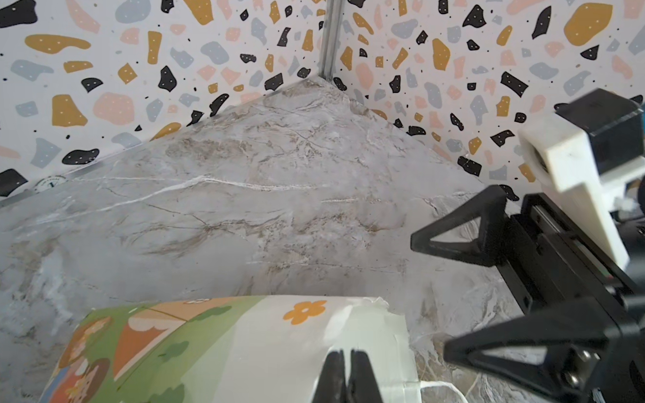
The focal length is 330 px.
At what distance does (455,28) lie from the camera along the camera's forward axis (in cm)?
62.4

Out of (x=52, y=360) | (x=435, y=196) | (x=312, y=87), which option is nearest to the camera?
(x=52, y=360)

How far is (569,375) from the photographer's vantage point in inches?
6.61

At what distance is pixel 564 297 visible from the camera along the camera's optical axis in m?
0.180

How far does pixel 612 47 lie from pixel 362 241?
1.643 feet

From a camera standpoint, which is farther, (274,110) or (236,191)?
(274,110)

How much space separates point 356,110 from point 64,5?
20.44 inches

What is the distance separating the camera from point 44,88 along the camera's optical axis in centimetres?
47.2

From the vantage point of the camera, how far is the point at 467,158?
728mm

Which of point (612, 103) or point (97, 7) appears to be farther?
point (97, 7)

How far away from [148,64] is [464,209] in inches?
21.28

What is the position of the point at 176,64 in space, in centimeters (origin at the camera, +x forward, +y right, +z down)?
(58.3, -25.0, -22.3)

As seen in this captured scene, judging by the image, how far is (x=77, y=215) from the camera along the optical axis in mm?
486

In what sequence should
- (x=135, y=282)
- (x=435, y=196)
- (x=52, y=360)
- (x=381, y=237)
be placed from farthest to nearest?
(x=435, y=196), (x=381, y=237), (x=135, y=282), (x=52, y=360)

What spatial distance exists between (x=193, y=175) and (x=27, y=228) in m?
0.210

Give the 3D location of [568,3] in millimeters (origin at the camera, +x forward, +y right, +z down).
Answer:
(490, 407, -306)

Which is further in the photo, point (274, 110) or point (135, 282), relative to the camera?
point (274, 110)

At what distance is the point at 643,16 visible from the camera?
1.435 ft

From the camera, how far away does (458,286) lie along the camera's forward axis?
1.596 feet

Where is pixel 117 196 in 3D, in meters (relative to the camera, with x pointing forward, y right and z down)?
(0.516, -0.302, -0.009)

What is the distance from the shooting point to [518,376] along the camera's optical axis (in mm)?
177

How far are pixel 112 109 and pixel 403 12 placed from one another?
0.578 m

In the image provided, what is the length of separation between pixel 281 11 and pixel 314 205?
40.5 cm
